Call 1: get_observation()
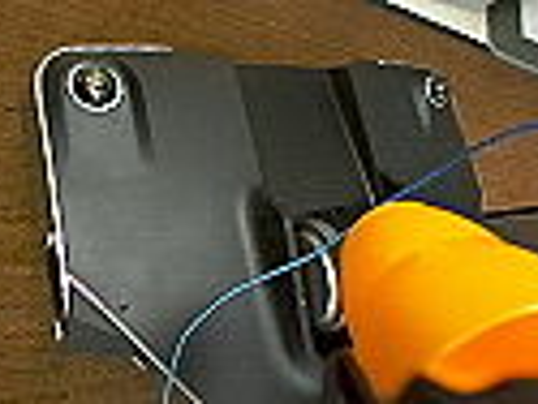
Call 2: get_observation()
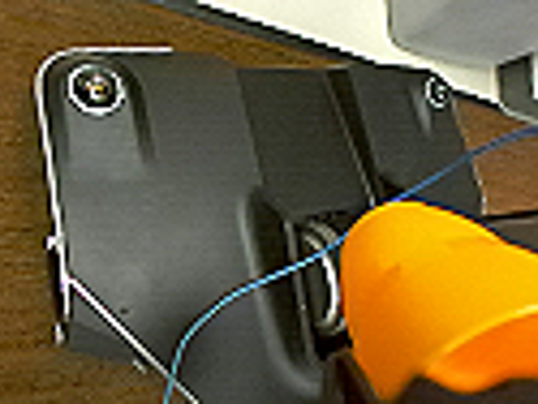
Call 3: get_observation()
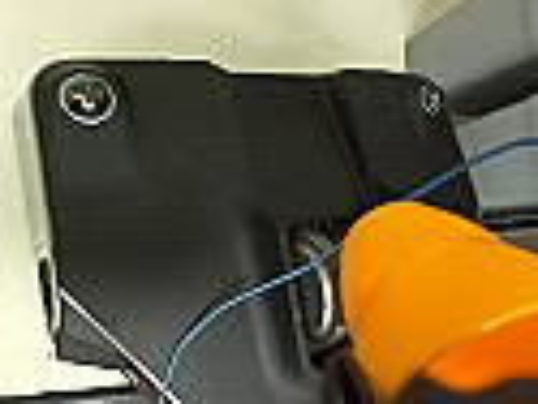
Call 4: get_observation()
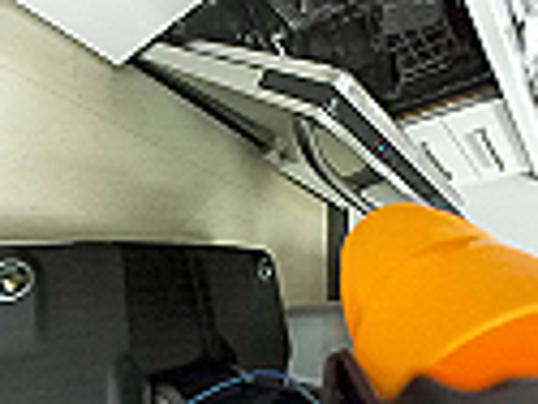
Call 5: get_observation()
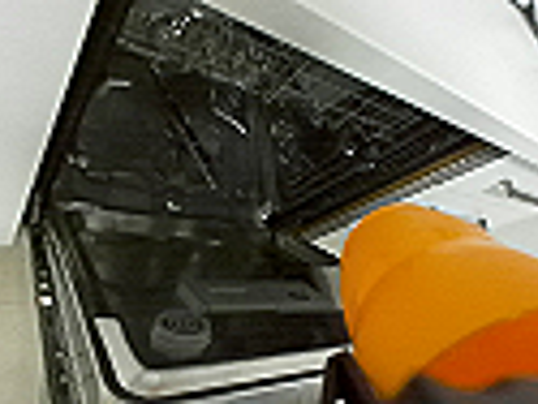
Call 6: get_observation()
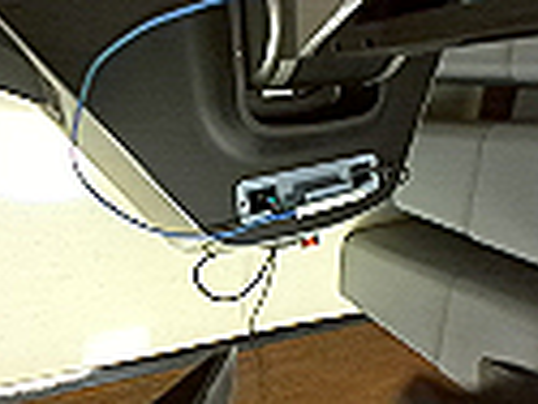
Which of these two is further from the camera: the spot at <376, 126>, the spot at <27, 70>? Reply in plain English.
The spot at <376, 126> sits farther back.

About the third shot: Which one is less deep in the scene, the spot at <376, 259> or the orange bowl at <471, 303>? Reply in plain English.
The closer one is the orange bowl at <471, 303>.

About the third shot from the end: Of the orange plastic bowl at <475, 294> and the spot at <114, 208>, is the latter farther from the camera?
yes

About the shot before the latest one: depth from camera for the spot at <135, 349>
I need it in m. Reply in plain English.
About 0.328 metres.

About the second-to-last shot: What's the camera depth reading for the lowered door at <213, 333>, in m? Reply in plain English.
That's 0.383 metres.

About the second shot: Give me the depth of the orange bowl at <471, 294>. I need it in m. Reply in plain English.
The orange bowl at <471, 294> sits about 0.115 metres away.

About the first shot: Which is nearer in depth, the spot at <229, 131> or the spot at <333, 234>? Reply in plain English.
It looks like the spot at <333, 234> is nearer.

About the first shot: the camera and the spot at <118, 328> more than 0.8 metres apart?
no

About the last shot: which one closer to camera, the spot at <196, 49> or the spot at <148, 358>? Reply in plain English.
The closer one is the spot at <196, 49>.

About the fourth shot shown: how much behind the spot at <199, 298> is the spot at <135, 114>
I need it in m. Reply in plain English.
I'd say 0.278 metres.

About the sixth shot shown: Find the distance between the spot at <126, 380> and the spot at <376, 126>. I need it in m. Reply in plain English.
The distance is about 0.722 metres.

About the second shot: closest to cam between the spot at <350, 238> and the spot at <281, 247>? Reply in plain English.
That's the spot at <350, 238>.

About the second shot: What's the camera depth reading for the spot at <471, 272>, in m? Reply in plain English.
I'd say 0.122 metres.

